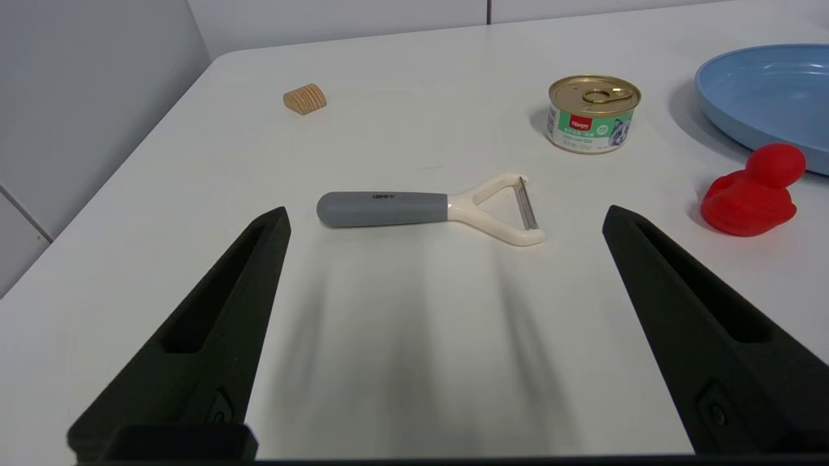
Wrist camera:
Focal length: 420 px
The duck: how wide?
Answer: ~36 mm
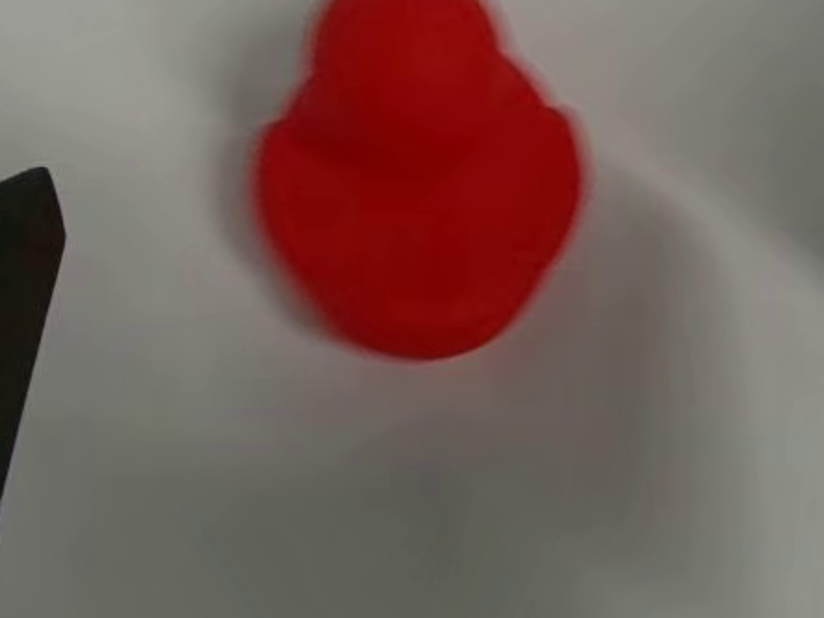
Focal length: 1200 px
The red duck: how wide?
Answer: ~45 mm
